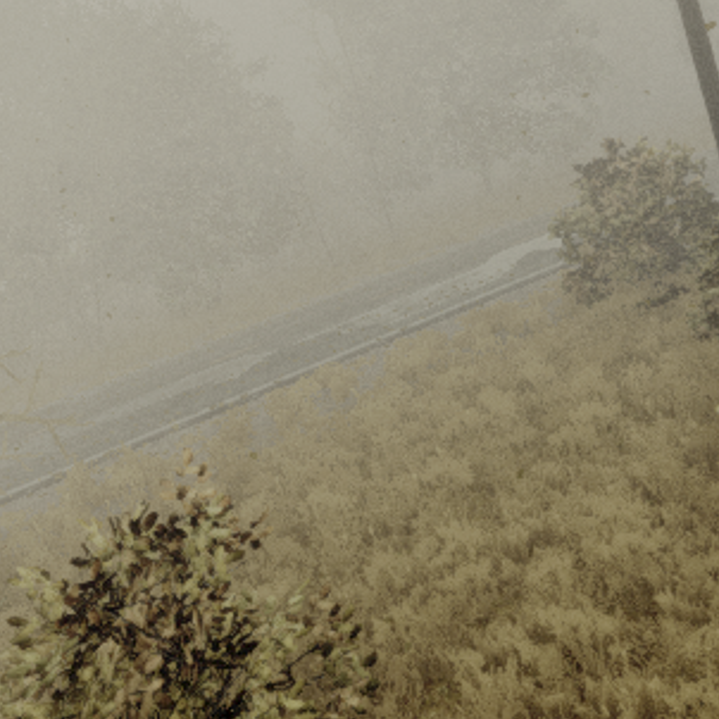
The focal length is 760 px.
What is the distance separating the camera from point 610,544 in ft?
26.9

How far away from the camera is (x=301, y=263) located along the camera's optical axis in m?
34.3

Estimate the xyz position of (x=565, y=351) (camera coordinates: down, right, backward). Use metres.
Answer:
(-0.27, 3.36, -13.78)

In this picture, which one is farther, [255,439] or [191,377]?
[191,377]

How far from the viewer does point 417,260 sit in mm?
27232

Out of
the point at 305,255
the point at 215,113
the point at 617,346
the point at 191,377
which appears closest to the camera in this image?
the point at 617,346

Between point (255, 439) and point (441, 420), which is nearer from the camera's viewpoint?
point (441, 420)

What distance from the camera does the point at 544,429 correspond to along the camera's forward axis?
451 inches

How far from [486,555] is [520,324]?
310 inches

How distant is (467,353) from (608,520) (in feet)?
23.3

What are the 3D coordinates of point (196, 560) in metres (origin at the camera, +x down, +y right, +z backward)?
(1.24, -1.06, -5.04)

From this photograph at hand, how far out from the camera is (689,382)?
11.4 m

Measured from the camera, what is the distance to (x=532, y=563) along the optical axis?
28.2ft

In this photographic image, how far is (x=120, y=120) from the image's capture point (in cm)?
2845

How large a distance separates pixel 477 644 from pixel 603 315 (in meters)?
9.13

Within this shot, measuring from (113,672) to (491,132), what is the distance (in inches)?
1234

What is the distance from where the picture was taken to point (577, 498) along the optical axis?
30.5 ft

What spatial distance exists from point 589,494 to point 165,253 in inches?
931

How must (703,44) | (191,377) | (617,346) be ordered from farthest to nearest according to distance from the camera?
1. (191,377)
2. (617,346)
3. (703,44)

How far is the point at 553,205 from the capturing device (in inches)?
1174

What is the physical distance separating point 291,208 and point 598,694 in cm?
2415

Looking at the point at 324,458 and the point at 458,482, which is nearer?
the point at 458,482
